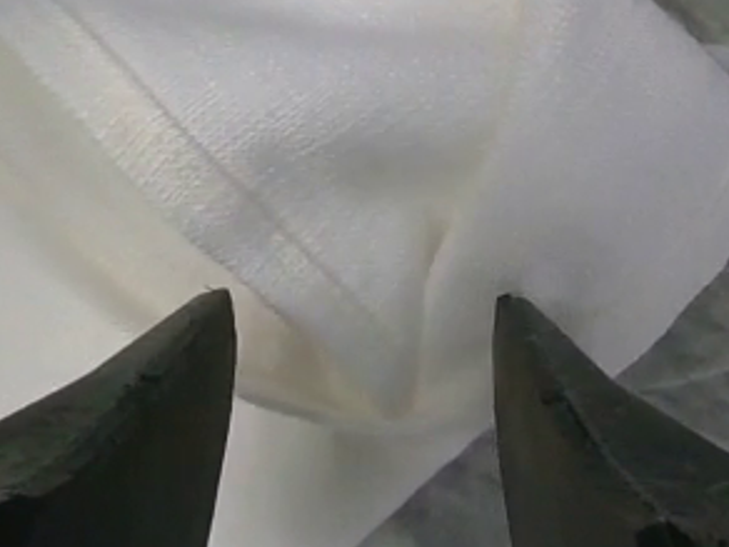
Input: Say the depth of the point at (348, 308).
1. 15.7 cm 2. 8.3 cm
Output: 1
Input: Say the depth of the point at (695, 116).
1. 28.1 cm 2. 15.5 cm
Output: 2
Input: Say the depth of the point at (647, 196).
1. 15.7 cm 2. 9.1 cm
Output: 1
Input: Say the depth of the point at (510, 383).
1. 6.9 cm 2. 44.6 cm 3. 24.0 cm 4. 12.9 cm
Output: 4
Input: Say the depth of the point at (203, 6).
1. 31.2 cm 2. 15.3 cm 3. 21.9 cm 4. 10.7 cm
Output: 2
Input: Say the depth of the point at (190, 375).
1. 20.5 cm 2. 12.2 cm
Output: 2
